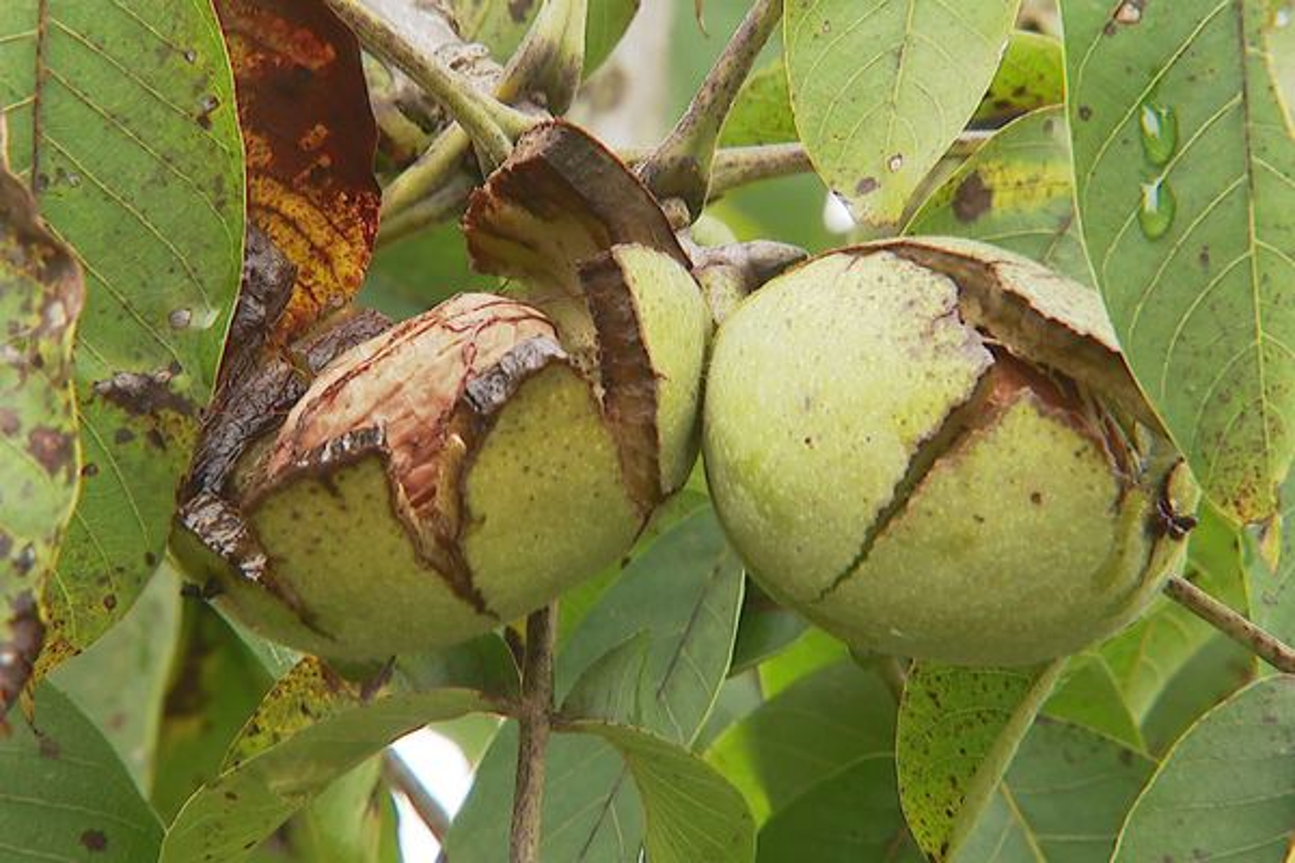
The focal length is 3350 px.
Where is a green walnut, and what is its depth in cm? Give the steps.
Pixel: (471, 445)
Opposite edges: (242, 622), (691, 277)
Apparent size = √((691 − 242)² + (622 − 277)²) = 566 px
Actual size ≈ 5.2 cm
Distance from the camera = focal length × actual size / apparent size = 3350 × 5.2 / 566 = 30.8 cm
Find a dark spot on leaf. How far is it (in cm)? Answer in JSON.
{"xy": [145, 393], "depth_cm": 31.0}
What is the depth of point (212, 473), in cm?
31.6
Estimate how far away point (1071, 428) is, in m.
0.30
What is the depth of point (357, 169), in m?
0.35
